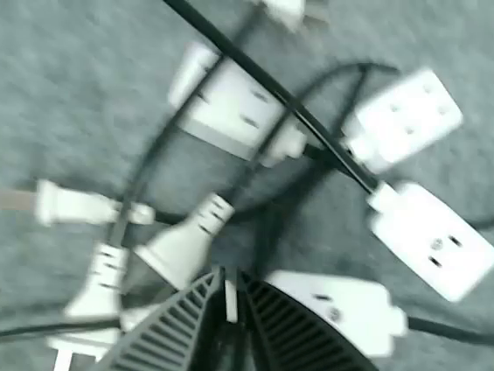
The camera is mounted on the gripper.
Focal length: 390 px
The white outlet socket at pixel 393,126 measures 31 mm across.
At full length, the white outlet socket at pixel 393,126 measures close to 53 mm.
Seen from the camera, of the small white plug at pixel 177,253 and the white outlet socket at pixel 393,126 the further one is the white outlet socket.
